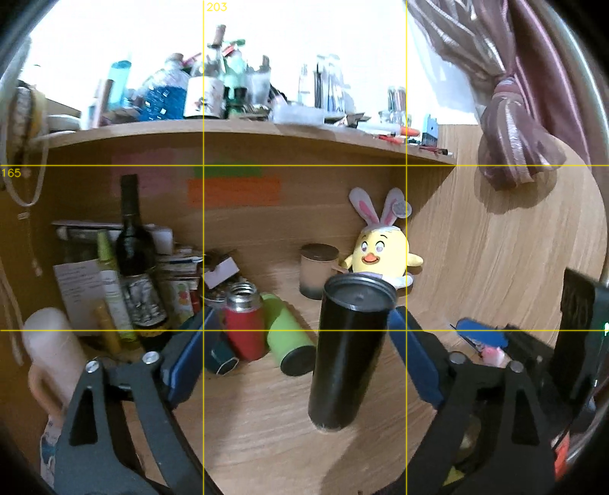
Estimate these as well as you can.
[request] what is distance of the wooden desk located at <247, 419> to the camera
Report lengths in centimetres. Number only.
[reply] 24.0
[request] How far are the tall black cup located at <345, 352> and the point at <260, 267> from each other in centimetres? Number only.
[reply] 40.5
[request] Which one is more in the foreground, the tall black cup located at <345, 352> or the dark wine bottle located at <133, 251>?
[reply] tall black cup
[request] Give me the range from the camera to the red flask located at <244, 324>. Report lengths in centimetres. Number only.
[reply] 31.7
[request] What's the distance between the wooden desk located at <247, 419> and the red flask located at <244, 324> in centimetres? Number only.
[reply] 14.0
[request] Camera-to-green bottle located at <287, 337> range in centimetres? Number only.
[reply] 33.0
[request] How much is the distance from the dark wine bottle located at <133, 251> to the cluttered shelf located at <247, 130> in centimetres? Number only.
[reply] 22.2
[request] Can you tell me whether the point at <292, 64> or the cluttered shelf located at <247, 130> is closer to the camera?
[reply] cluttered shelf located at <247, 130>
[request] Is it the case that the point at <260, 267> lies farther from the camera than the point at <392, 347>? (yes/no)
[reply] Yes
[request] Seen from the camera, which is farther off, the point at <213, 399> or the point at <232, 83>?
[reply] point at <232, 83>
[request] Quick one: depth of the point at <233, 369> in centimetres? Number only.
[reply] 32.5
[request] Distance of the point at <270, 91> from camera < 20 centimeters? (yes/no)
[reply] No
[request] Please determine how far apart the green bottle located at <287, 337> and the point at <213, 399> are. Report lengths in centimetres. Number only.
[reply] 14.8
